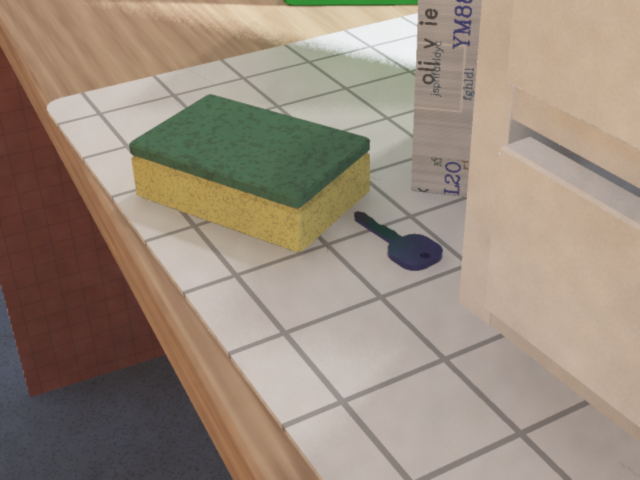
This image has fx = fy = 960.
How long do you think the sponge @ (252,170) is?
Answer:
9.7 cm
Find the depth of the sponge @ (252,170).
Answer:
38.2 cm
